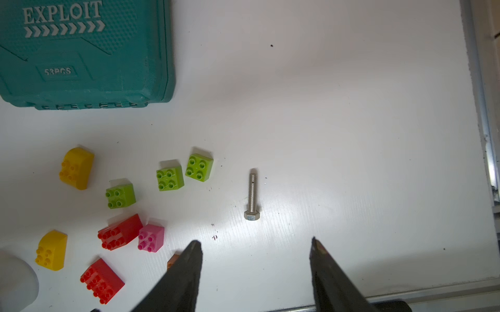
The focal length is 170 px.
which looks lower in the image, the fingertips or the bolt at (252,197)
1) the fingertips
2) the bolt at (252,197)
1)
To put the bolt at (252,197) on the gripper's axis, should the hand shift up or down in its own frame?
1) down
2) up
1)
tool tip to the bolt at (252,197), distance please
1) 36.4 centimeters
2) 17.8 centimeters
2)
